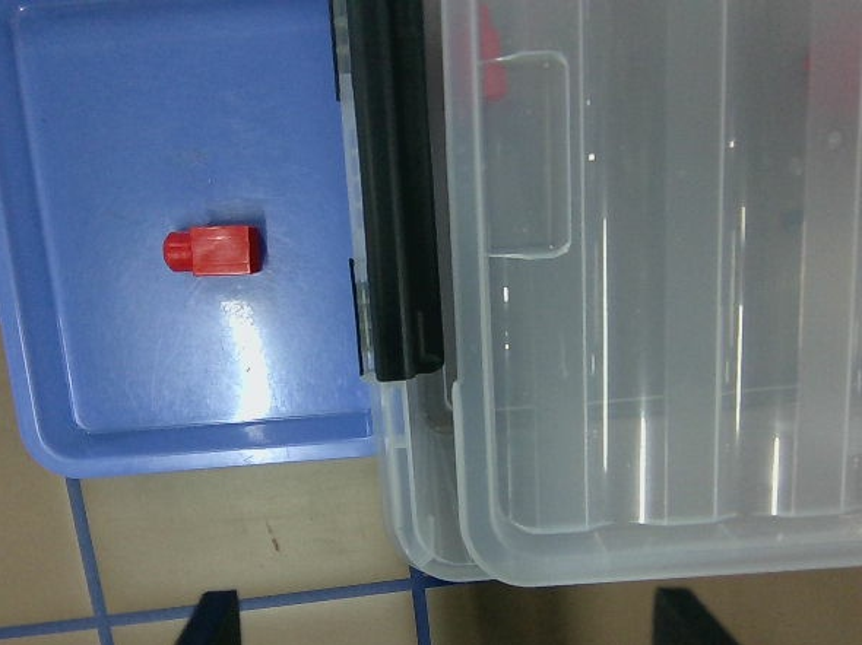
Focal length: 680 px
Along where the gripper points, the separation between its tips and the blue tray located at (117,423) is 31.5 centimetres.
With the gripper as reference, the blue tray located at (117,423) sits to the left.
